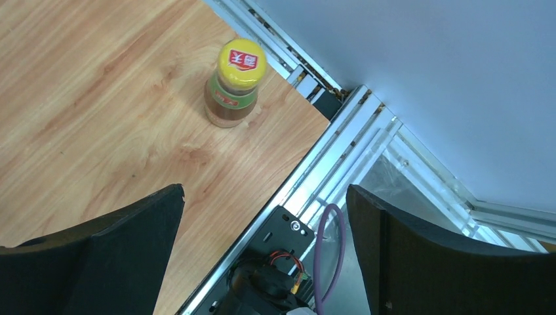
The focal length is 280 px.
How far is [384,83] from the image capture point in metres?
0.390

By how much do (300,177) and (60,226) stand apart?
29.9 cm

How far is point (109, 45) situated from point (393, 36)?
33.2cm

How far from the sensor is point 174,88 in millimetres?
355

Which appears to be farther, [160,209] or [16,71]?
[16,71]

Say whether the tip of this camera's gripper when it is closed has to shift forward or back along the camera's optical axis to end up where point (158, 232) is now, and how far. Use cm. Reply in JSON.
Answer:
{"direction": "back", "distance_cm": 3.1}

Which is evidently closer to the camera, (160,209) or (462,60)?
(160,209)

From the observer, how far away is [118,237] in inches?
3.51

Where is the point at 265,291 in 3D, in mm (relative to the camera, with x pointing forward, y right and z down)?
(256, -9, 123)

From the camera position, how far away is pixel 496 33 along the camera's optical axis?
23.6cm

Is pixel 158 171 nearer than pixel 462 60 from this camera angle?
No

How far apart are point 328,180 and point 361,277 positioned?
15.6 centimetres

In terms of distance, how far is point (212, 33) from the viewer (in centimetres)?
36.6

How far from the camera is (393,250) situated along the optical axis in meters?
0.093

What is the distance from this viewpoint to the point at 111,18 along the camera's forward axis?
0.337 metres

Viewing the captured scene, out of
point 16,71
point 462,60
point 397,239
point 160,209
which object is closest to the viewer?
point 397,239

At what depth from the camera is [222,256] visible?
373 mm

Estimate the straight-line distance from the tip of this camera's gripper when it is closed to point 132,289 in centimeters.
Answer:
7.3

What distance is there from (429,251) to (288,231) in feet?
1.071

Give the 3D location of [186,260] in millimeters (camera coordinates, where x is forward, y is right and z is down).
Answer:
(358, -113, 133)

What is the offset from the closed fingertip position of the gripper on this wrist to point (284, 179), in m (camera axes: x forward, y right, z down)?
(0.244, 0.019, 0.013)

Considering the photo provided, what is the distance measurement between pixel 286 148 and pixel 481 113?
0.235 meters

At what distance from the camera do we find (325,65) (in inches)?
17.49

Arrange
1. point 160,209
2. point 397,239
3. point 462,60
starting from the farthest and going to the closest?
1. point 462,60
2. point 160,209
3. point 397,239

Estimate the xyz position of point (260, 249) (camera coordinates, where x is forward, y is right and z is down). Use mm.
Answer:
(378, -20, 125)

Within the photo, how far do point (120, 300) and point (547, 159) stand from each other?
41.7 cm

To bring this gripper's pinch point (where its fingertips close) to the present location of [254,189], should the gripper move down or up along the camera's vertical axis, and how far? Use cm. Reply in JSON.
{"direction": "down", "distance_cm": 2.6}
